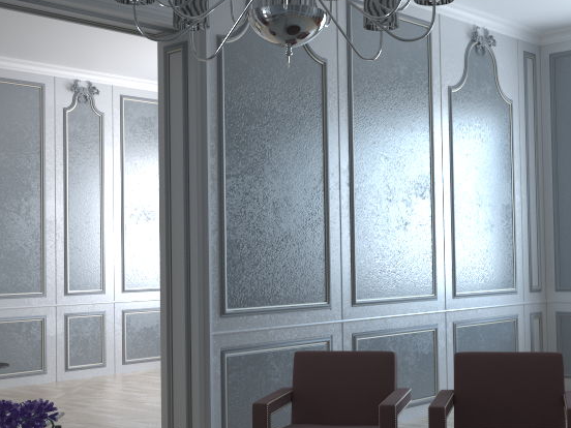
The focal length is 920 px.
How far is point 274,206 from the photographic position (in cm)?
498

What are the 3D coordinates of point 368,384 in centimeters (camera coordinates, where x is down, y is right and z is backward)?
(72, 35, -387)

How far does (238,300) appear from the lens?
4.77m

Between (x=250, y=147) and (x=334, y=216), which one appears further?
(x=334, y=216)

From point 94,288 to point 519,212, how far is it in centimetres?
390

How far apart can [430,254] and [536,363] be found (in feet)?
7.55

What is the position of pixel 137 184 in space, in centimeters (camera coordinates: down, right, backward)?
(-28, -139, -879)

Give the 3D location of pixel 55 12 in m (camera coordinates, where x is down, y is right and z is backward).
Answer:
(-0.93, -1.06, -4.36)

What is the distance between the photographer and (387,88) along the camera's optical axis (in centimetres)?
571

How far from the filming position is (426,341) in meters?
5.88

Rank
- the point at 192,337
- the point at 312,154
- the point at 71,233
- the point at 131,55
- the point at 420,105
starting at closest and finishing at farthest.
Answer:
the point at 192,337
the point at 312,154
the point at 420,105
the point at 131,55
the point at 71,233

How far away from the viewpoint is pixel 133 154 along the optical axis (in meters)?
8.78

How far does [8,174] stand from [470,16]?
159 inches

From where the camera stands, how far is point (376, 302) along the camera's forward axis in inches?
217

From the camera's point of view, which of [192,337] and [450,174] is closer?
[192,337]

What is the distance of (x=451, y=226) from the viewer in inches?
241

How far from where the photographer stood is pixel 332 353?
395 centimetres

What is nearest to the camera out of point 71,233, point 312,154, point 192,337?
point 192,337

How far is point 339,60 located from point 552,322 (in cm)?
289

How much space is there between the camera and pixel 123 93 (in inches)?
344

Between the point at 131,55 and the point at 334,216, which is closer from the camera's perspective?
the point at 334,216

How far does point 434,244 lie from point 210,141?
195 cm

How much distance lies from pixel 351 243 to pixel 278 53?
3.90ft
